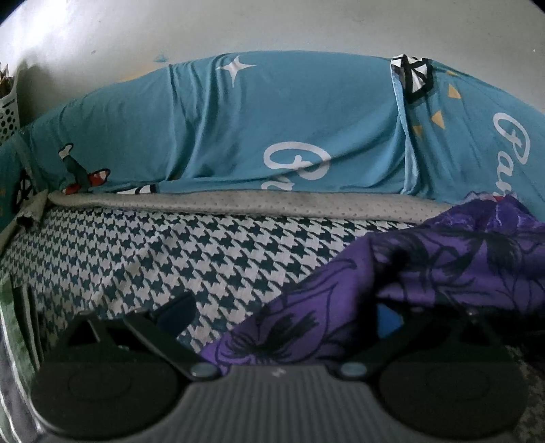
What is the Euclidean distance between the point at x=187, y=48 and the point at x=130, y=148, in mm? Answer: ~177 millimetres
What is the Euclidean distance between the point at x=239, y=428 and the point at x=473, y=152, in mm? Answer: ~335 millimetres
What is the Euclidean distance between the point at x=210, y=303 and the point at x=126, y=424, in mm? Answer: ~171 millimetres
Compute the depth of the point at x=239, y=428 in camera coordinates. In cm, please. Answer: ~3.9 centimetres
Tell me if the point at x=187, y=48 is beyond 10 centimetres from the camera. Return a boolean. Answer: True
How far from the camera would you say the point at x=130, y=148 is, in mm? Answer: ~301 millimetres
